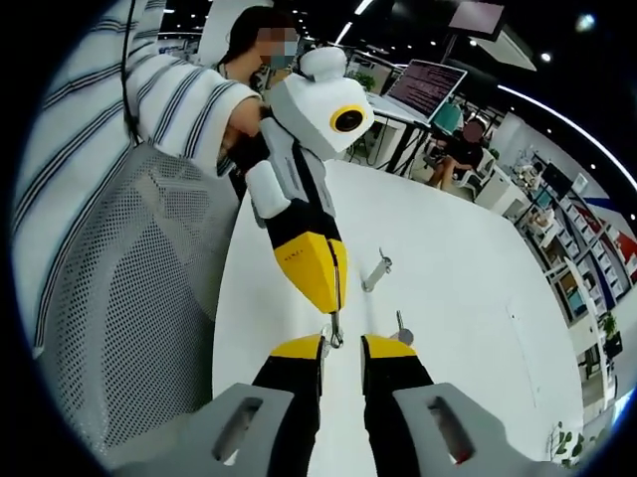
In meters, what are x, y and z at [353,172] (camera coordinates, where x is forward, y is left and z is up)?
(0.520, -0.058, 0.182)

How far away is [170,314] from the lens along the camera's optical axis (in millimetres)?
166

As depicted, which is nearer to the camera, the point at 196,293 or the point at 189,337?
the point at 189,337

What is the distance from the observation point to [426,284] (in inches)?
12.98

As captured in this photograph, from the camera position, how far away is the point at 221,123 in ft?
0.441

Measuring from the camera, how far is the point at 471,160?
6.069 ft

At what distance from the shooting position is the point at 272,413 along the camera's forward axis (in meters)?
0.043

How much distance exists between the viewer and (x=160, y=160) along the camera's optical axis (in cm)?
16.2

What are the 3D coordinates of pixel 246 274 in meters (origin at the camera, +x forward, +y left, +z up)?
(0.251, 0.108, -0.040)

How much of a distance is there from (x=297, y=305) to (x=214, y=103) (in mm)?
231

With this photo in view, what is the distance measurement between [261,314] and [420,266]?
27.7 centimetres

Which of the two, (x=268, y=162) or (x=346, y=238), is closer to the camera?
(x=268, y=162)

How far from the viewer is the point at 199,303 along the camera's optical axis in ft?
0.712

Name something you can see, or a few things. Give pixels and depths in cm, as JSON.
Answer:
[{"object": "laptop screen", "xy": [430, 88], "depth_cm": 49.7}]

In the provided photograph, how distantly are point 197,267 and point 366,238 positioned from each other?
269 mm

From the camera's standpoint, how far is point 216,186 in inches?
10.69

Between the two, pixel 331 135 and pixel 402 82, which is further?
pixel 402 82

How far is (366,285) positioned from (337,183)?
26.0cm
